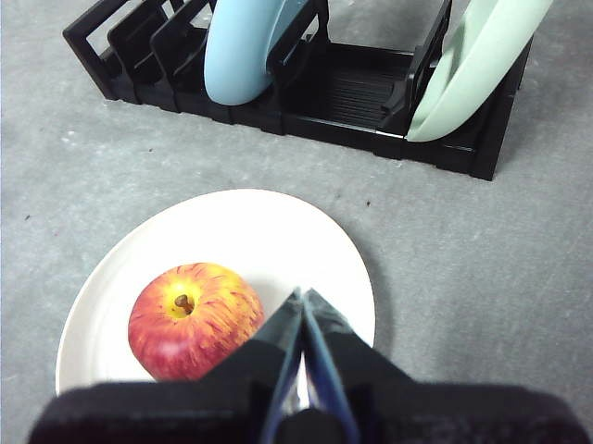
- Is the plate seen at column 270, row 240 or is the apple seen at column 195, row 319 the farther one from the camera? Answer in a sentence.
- Between the plate seen at column 270, row 240 and the apple seen at column 195, row 319, the one lying at greater depth is the plate.
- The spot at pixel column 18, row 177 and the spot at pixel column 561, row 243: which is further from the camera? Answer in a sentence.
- Between the spot at pixel column 561, row 243 and the spot at pixel column 18, row 177, the one that lies farther from the camera is the spot at pixel column 18, row 177.
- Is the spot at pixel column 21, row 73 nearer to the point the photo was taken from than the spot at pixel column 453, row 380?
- no
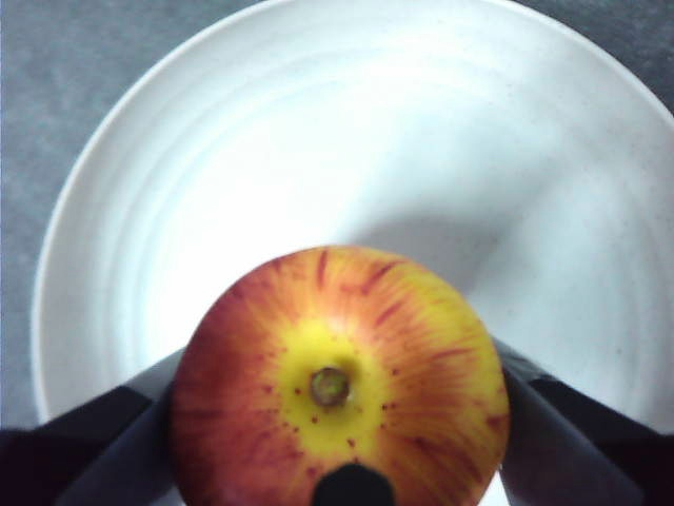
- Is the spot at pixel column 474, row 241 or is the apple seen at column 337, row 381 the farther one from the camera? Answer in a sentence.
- Between the spot at pixel column 474, row 241 and the apple seen at column 337, row 381, the one lying at greater depth is the spot at pixel column 474, row 241.
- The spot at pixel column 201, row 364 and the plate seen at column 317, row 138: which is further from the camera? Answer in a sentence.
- Between the plate seen at column 317, row 138 and the spot at pixel column 201, row 364, the one that lies farther from the camera is the plate seen at column 317, row 138.
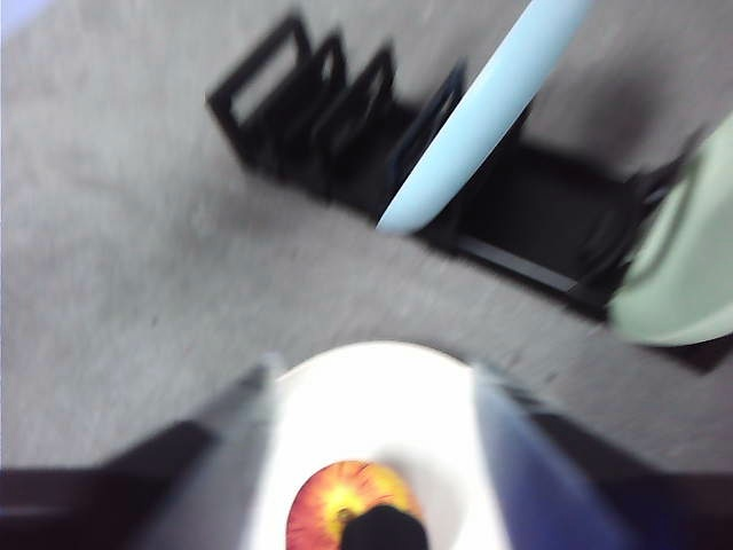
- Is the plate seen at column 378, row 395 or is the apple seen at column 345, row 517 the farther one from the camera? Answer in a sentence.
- Between the plate seen at column 378, row 395 and the apple seen at column 345, row 517, the one lying at greater depth is the plate.
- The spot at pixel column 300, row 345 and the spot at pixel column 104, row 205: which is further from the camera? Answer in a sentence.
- Between the spot at pixel column 104, row 205 and the spot at pixel column 300, row 345, the one that lies farther from the camera is the spot at pixel column 104, row 205.
